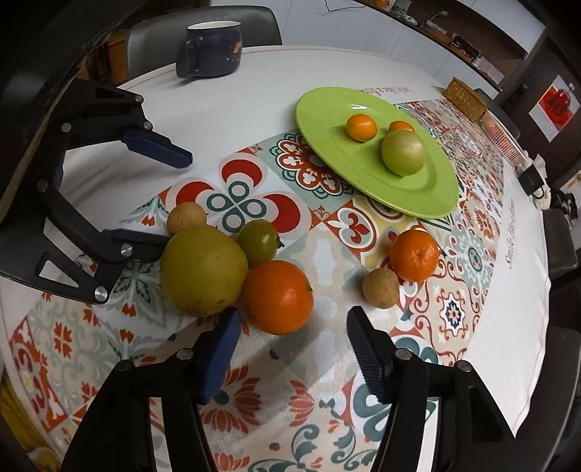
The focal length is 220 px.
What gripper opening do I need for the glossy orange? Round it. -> 4 cm.
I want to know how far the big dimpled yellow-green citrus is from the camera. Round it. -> 10 cm.
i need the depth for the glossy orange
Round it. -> 11 cm.
